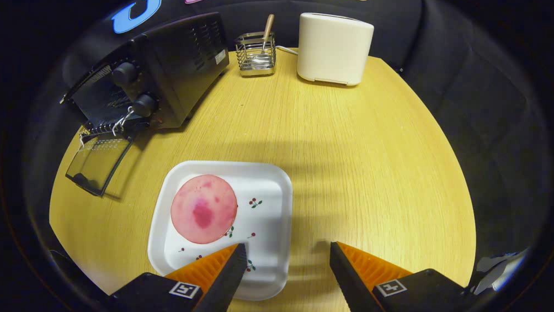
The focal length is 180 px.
1. The round food at (203, 208) and the counter at (363, 149): how much farther off is the second one in cm?
3.0
2. From where this photo was taken, how far away is point (335, 69) in cm?
26.8
3. Estimate the camera's range to the oven at (153, 86). Answer in cm.
17.9
